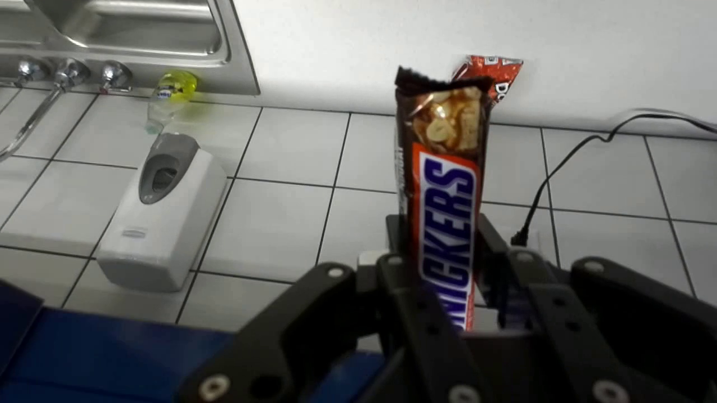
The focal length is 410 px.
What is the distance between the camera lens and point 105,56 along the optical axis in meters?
0.864

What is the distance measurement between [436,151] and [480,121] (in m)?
0.016

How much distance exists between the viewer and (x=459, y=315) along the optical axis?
0.497 ft

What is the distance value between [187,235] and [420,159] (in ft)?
2.062

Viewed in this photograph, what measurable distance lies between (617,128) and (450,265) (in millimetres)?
846

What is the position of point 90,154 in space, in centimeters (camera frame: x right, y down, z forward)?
(-56.8, -8.8, 85.5)

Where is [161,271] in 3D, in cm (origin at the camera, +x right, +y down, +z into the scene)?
(-30.8, 11.5, 62.9)

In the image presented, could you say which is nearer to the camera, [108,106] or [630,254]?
[630,254]

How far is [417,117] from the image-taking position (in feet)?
0.416

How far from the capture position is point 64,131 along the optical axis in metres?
0.896

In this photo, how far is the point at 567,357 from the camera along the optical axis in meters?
0.078

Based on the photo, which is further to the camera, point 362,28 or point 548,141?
point 548,141

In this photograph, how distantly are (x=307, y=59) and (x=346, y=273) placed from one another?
743 mm

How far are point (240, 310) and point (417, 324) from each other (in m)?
0.628

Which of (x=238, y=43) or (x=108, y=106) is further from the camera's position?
(x=108, y=106)

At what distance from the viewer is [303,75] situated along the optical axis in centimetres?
83.0

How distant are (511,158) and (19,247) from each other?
3.060 feet

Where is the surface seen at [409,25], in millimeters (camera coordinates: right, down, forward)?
(81, -296, 705)

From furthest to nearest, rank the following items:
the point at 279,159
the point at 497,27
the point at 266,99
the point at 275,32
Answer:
the point at 266,99 → the point at 279,159 → the point at 275,32 → the point at 497,27

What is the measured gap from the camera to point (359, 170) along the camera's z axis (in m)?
0.808

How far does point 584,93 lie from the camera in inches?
30.28

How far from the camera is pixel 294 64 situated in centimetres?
81.1

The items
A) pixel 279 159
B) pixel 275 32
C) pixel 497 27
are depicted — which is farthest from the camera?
pixel 279 159
